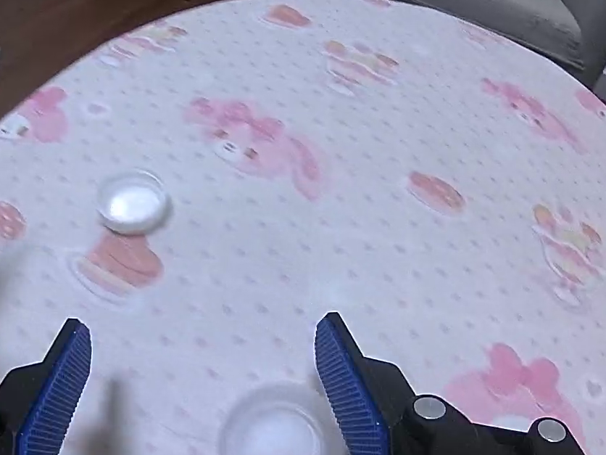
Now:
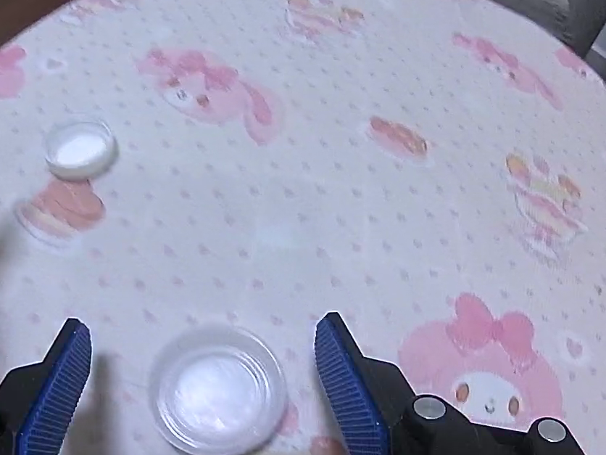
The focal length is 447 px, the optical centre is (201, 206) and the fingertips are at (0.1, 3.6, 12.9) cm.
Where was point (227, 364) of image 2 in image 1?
[289, 419]
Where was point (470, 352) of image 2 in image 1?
[503, 398]
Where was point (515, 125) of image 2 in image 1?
[542, 174]
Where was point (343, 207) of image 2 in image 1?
[388, 263]
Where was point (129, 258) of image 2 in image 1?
[189, 316]
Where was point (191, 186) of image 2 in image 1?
[246, 243]
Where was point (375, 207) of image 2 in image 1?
[418, 262]
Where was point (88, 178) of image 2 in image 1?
[143, 233]
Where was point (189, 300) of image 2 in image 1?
[251, 357]
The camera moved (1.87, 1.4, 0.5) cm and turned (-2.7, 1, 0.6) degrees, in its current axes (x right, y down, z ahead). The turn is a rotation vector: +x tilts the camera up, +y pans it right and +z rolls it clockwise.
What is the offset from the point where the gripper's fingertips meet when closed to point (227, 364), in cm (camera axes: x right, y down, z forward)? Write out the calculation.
Same point in image 1: (289, 419)
Lens distortion: too large to triangulate
Depth ≈ 13.3 cm
Right of the camera ≈ 0.8 cm
Down from the camera ≈ 4.9 cm
From the fingertips = (right, down, depth) − fingertips = (0.8, 4.9, 13.3) − (0.1, 3.6, 12.9) = (0.7, 1.3, 0.4) cm
Is that point where the fingertips would close? maybe
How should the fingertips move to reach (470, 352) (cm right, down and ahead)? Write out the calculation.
Same point in image 1: (503, 398)
Lens distortion: too large to triangulate
Depth ≈ 12.9 cm
Right of the camera ≈ 9.4 cm
Down from the camera ≈ 5.1 cm
From the fingertips = (right, down, depth) − fingertips = (9.4, 5.1, 12.9) − (0.1, 3.6, 12.9) = (9.3, 1.5, 0.0) cm
Is that point where the fingertips would close? no
